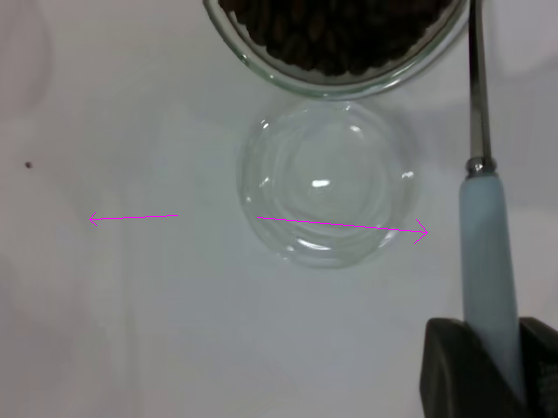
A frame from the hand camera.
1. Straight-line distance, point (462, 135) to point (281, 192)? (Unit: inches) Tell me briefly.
They're about 3.6 inches apart.
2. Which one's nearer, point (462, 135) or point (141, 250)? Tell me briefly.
It looks like point (462, 135) is nearer.
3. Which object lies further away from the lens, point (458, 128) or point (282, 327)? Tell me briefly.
Point (282, 327) is the more distant one.
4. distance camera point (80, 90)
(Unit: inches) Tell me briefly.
Roughly 11.2 inches.
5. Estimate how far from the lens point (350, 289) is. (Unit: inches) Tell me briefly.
It's about 11.5 inches away.
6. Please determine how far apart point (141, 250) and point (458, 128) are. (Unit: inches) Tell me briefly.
That's roughly 7.5 inches.
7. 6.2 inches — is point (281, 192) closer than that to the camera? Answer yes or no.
no
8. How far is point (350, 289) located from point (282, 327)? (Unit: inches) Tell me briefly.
The distance is about 2.0 inches.
